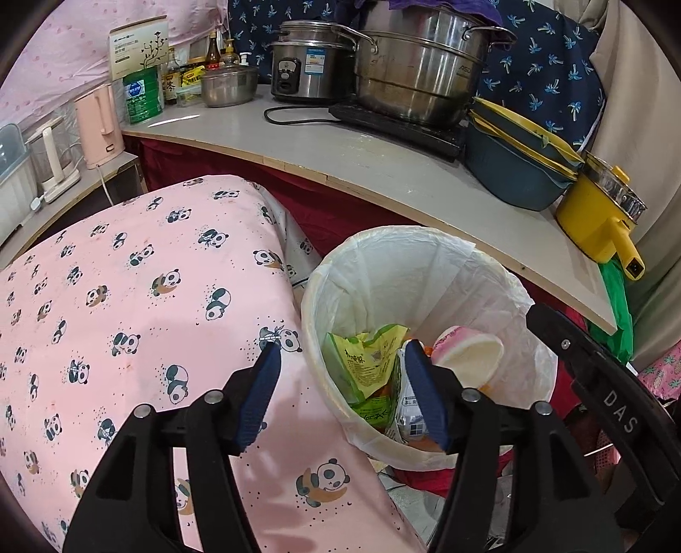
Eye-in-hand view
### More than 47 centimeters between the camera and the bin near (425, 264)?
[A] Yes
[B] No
B

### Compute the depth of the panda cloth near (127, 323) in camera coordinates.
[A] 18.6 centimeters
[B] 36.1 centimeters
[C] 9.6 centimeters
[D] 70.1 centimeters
A

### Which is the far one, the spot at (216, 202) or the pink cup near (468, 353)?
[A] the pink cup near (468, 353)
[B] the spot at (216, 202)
B

